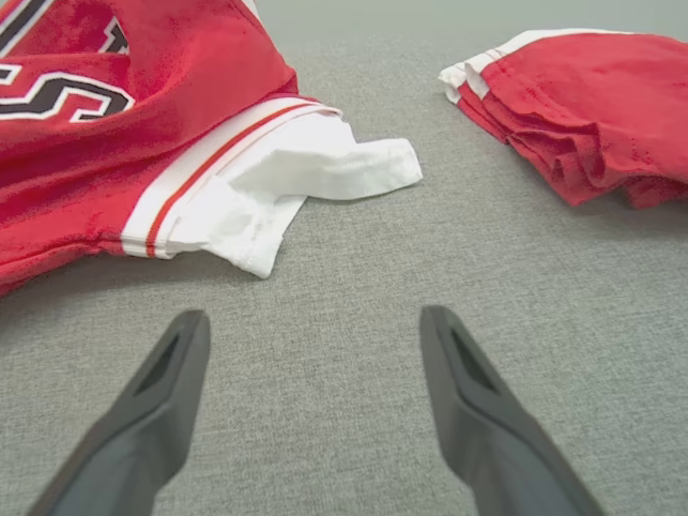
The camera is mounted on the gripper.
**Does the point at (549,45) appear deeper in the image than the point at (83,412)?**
yes

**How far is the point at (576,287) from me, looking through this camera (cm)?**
About 22.8 centimetres from the camera.

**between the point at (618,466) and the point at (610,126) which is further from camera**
The point at (610,126) is the farther one.

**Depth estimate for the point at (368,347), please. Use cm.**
That's 20.3 centimetres.

